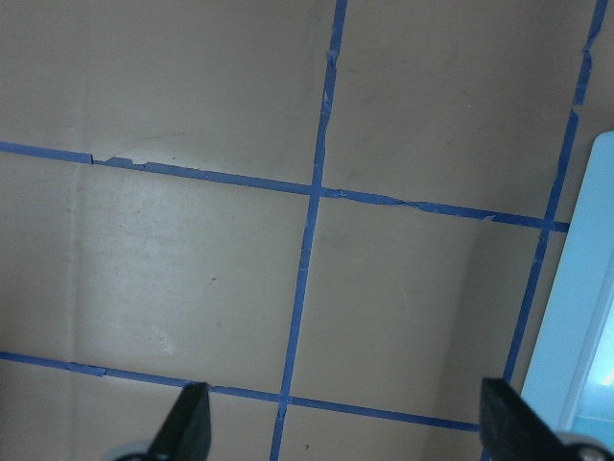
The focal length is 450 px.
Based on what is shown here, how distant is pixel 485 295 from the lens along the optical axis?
47.0cm

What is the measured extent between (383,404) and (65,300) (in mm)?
373

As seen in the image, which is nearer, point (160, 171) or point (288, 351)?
point (160, 171)

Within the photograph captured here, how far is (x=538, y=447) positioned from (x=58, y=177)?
19.32 inches

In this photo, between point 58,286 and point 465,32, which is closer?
point 465,32

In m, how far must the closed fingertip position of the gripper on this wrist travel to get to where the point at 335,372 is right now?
0.35

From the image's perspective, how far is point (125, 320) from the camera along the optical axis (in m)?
0.50

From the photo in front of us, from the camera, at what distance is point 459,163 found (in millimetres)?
443

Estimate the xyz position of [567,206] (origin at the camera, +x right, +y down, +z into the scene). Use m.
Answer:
(0.259, -0.025, 0.447)

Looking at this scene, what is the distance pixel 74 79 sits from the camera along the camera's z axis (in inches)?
17.48

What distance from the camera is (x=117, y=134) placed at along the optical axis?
17.85 inches

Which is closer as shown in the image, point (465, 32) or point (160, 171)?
point (465, 32)

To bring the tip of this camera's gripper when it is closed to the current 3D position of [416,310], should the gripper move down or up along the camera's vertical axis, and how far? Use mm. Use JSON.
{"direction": "down", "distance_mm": 28}

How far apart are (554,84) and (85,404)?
1.999ft

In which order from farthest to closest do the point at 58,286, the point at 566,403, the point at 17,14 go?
the point at 58,286 → the point at 17,14 → the point at 566,403

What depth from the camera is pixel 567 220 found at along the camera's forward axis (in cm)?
45.0

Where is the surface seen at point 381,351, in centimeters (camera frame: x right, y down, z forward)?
(7.9, 13.2, 48.9)

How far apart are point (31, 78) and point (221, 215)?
23.3 cm

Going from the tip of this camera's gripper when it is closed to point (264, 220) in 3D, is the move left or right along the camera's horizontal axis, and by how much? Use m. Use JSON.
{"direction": "left", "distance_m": 0.058}

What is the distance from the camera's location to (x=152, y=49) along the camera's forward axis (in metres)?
0.43

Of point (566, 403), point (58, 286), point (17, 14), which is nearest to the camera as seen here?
point (566, 403)

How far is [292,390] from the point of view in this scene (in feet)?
1.65

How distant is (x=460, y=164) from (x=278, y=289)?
0.23m

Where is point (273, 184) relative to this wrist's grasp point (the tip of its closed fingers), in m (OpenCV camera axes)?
(-0.048, -0.104, 0.296)

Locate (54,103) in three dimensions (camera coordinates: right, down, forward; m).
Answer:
(-0.258, -0.129, 0.450)

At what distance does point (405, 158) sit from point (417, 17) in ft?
0.43

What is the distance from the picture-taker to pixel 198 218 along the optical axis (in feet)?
1.53
